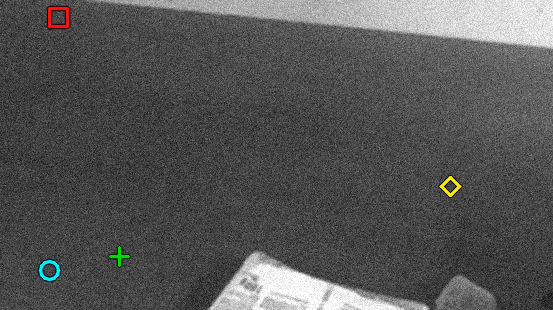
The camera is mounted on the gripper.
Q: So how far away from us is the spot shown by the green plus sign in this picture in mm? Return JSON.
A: {"answer_mm": 360}
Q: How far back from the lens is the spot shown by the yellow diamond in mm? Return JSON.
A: {"answer_mm": 435}
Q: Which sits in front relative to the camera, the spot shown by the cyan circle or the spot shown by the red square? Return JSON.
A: {"answer": "spot shown by the cyan circle"}
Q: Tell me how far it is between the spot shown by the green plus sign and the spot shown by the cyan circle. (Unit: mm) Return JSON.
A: {"answer_mm": 36}
